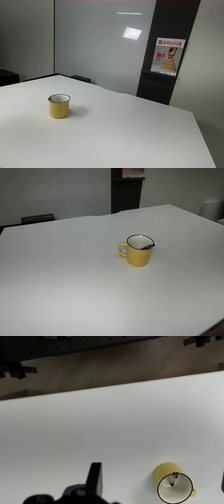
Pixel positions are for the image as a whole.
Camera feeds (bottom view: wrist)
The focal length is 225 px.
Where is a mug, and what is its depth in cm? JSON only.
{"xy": [164, 471], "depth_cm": 61.0}
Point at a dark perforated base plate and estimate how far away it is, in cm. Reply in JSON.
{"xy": [62, 347], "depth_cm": 51.2}
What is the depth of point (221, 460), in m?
0.664
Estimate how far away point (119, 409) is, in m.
0.591
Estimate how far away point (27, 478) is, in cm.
64.4
